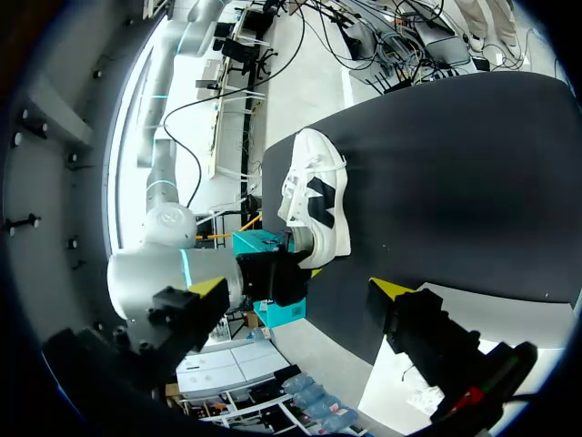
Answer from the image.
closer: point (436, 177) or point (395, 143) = point (436, 177)
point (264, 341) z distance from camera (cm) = 298
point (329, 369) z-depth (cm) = 166
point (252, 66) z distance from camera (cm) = 280
